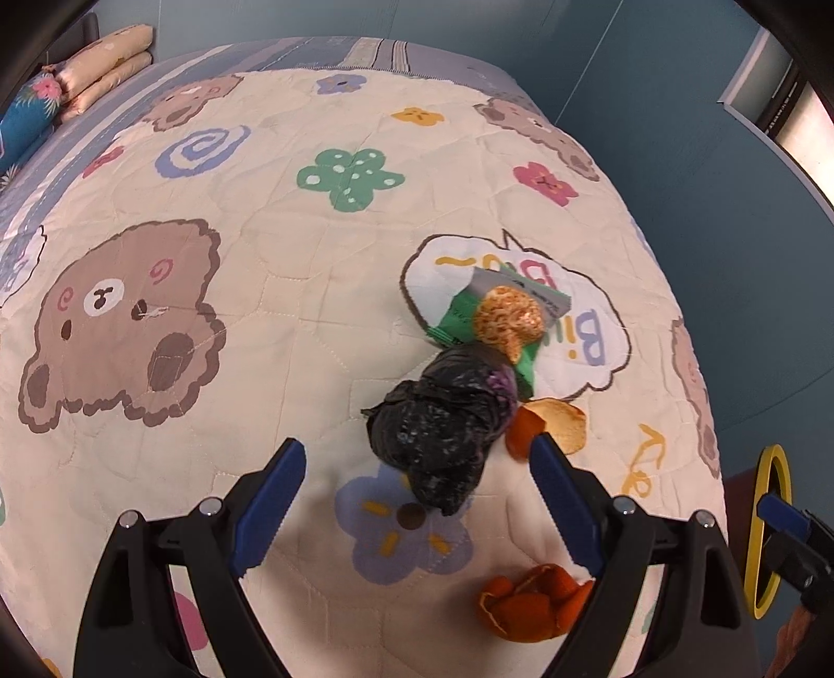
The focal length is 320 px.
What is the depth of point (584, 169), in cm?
37.1
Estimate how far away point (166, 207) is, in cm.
20.4
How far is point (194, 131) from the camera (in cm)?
25.4
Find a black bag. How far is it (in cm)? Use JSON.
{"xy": [436, 427], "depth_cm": 13.1}
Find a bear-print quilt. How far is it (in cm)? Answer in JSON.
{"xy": [247, 245], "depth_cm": 20.6}
